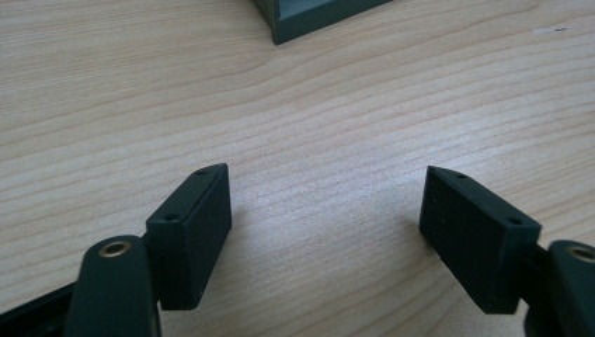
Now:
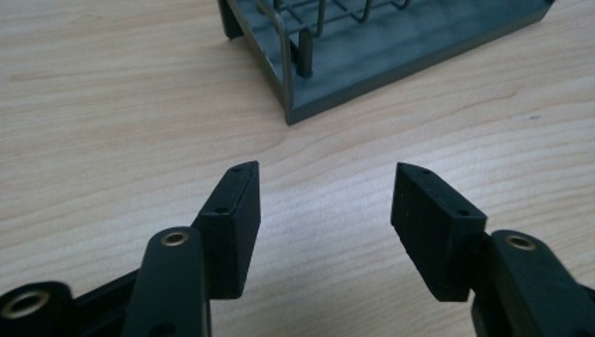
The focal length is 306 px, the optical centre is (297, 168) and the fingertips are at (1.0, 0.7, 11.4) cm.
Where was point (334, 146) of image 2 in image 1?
[329, 64]
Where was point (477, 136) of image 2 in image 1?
[495, 51]
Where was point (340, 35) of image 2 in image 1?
out of view
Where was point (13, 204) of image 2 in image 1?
out of view
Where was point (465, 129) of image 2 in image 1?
[479, 44]
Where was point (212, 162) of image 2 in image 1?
[188, 83]
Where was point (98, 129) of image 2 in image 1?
[56, 54]
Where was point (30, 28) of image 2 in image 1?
out of view
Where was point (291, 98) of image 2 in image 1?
[276, 9]
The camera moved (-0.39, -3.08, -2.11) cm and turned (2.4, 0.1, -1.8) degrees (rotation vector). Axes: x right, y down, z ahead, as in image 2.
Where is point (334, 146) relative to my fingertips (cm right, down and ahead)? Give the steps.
Match in image 1: (329, 64)
Lens distortion: small
Without the rotation = (329, 64) rotated by (-2.4, -0.1, 1.8) degrees = (331, 79)
Disparity in y = 79 − 146 = -67 px
Pixels from centre = 79 − 168 = -89 px
Depth = (focal length × move down − pixels from centre × move ahead) ÷ disparity = (306 × (-3.08) − (-89) × (-2.11)) ÷ (-67) = (-942.48 − 187.79) ÷ (-67) = -1130.27 ÷ (-67) = 16.9 cm
Right of the camera = (x − centre x) × depth ÷ focal length = (334 − 297) × 16.9 ÷ 306 = 2.0 cm
Down from the camera = (y − centre y) × depth ÷ focal length = (146 − 168) × 16.9 ÷ 306 = -1.2 cm
From the fingertips = (right, down, depth) − fingertips = (2.0, -1.2, 16.9) − (1.0, 0.7, 11.4) = (1.0, -1.9, 5.5) cm
Between the fingers? no
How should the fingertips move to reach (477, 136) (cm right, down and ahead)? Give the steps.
Match in image 1: (495, 51)
Lens distortion: small
Without the rotation = (495, 51) rotated by (-2.4, -0.1, 1.8) degrees = (495, 72)
Disparity in y = 72 − 136 = -64 px
Pixels from centre = 72 − 168 = -96 px
Depth = (focal length × move down − pixels from centre × move ahead) ÷ disparity = (306 × (-3.08) − (-96) × (-2.11)) ÷ (-64) = (-942.48 − 202.56) ÷ (-64) = -1145.04 ÷ (-64) = 17.9 cm
Right of the camera = (x − centre x) × depth ÷ focal length = (477 − 297) × 17.9 ÷ 306 = 10.5 cm
Down from the camera = (y − centre y) × depth ÷ focal length = (136 − 168) × 17.9 ÷ 306 = -1.9 cm
From the fingertips = (right, down, depth) − fingertips = (10.5, -1.9, 17.9) − (1.0, 0.7, 11.4) = (9.5, -2.6, 6.5) cm
Between the fingers? no
